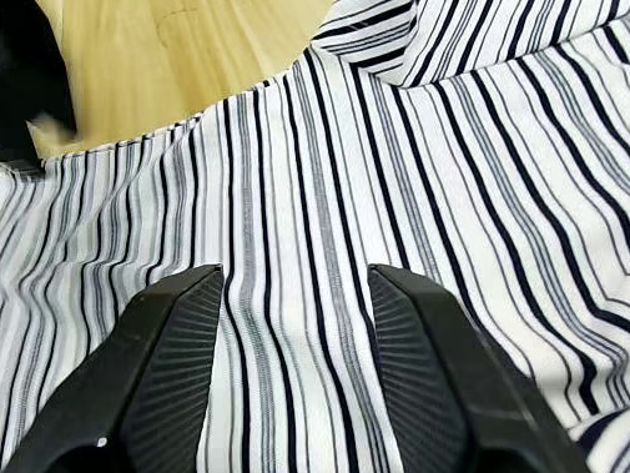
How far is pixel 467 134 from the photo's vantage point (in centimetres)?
18.0

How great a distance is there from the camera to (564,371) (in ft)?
0.409

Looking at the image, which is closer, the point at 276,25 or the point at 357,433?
the point at 357,433

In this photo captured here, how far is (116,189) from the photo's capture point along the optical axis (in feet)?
0.717

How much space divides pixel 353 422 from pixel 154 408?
0.092m

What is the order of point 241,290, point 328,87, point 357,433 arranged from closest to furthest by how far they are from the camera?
point 357,433, point 241,290, point 328,87

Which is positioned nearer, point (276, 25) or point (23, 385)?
point (23, 385)

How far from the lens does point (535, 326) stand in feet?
0.440

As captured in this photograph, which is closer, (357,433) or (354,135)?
(357,433)

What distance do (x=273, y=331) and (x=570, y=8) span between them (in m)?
0.214

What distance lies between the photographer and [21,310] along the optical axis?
0.198 metres

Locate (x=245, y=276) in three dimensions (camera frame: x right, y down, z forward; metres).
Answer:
(-0.032, 0.018, 0.171)

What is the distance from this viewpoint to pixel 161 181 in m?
0.213

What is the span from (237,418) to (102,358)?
98mm

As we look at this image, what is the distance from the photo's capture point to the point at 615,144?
0.157m

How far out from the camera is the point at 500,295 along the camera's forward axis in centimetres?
14.2

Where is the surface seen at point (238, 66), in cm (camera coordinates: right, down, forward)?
(-5.1, -11.2, 25.5)

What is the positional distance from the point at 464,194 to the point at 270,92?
0.423 feet

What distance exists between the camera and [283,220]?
0.182 metres

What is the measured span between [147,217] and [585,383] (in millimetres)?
203

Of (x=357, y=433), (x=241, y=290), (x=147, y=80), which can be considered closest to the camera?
(x=357, y=433)

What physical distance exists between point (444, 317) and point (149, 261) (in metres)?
0.163

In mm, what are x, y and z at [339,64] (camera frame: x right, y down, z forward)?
(14, -99, 223)
